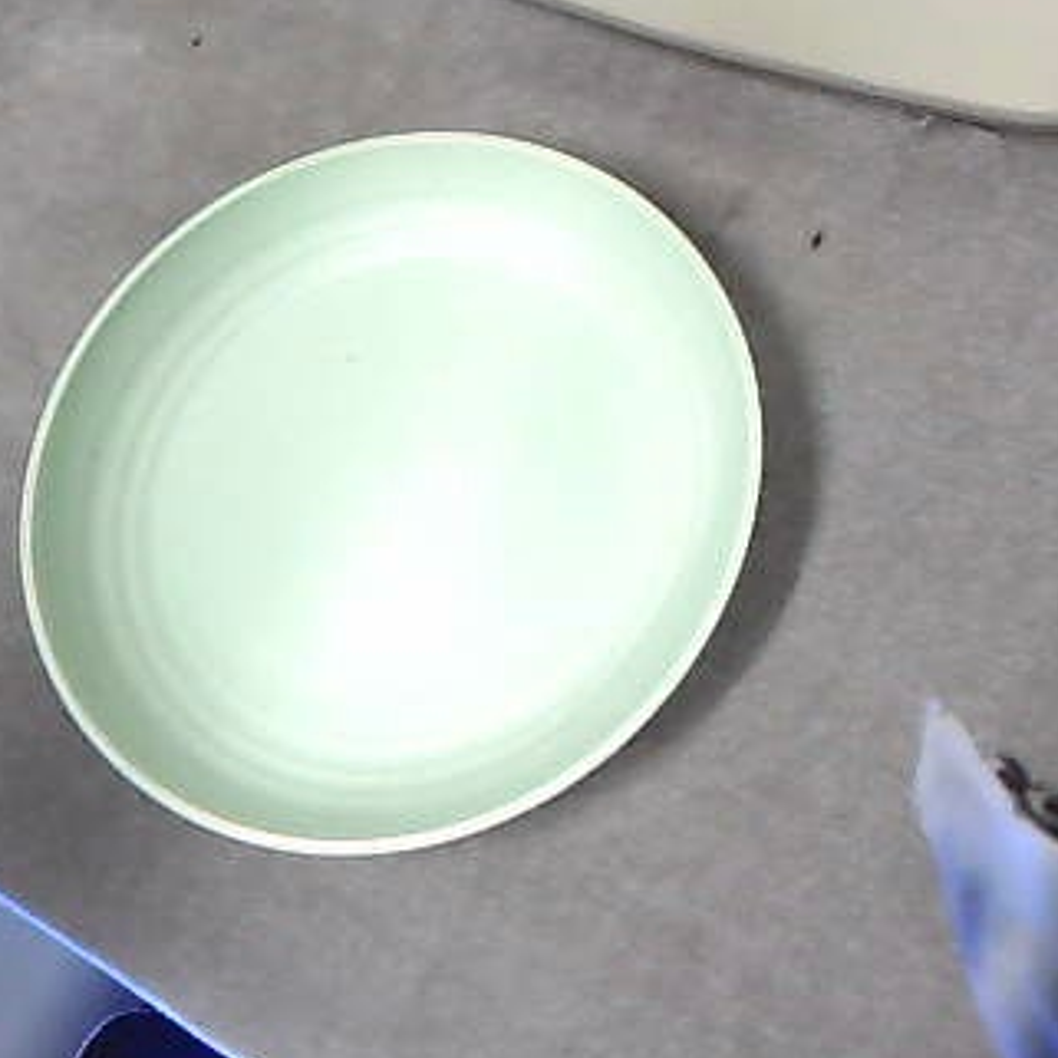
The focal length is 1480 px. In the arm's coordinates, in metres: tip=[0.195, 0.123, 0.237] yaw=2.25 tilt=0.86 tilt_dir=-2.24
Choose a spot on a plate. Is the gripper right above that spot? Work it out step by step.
Plate: at (393, 492)
Spot straight below the gripper: (668, 1047)
Error right in the image ~ -0.062 m
Error up in the image ~ 0.138 m
Image right, in the arm's axes = (cos(yaw), sin(yaw)) = (cos(2.25), sin(2.25)) = (-0.628, 0.778)
Image up, in the arm's axes = (-sin(yaw), cos(yaw)) = (-0.778, -0.628)
Move = error right * image right + error up * image up = -0.062 * (-0.628, 0.778) + 0.138 * (-0.778, -0.628) = (-0.068, -0.135) m
Goal = tip + move = (0.195, 0.123) + (-0.068, -0.135) = (0.127, -0.012) m
Length of the move = sqrt((-0.068)**2 + (-0.135)**2) = 0.151 m
Lined up (within 0.02 m)? 0.151 >= 0.02, so no
